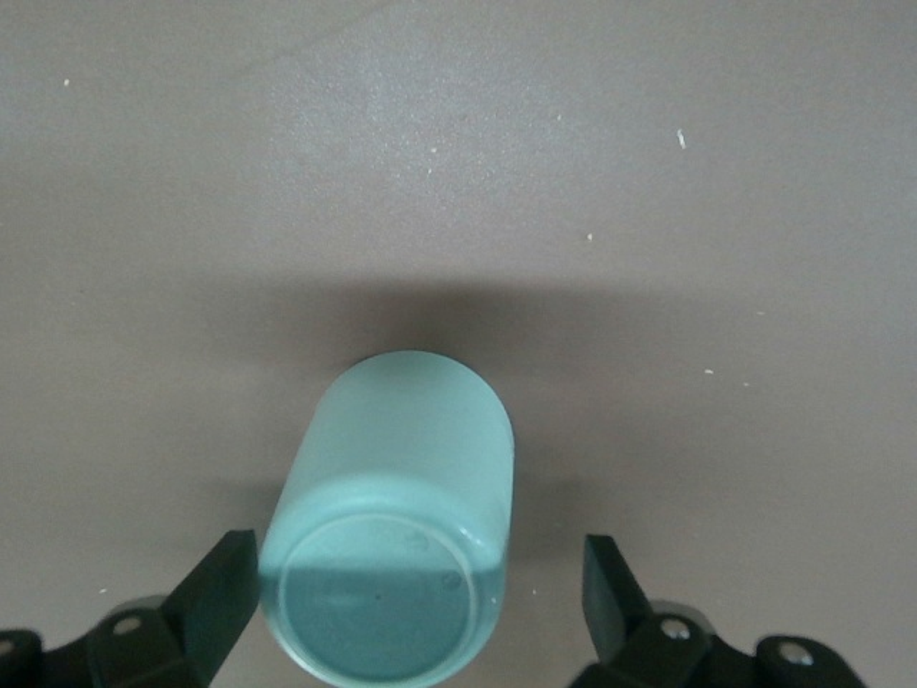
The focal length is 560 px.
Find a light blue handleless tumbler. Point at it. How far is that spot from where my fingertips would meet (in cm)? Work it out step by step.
Where the fingertips would meet: at (425, 548), depth ≈ 16.4 cm
Light blue handleless tumbler: at (383, 552), depth ≈ 11.9 cm
Forward = object depth − fingertip depth = 11.9 − 16.4 = -4.5 cm
Right of the fingertips ≈ -0.6 cm
Down from the fingertips ≈ -1.5 cm
Distance = √(forward² + right² + down²) = √((-4.5)² + (-0.6)² + (-1.5)²) = 4.8 cm
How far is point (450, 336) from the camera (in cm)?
19.2
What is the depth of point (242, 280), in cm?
18.7
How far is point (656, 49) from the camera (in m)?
0.172
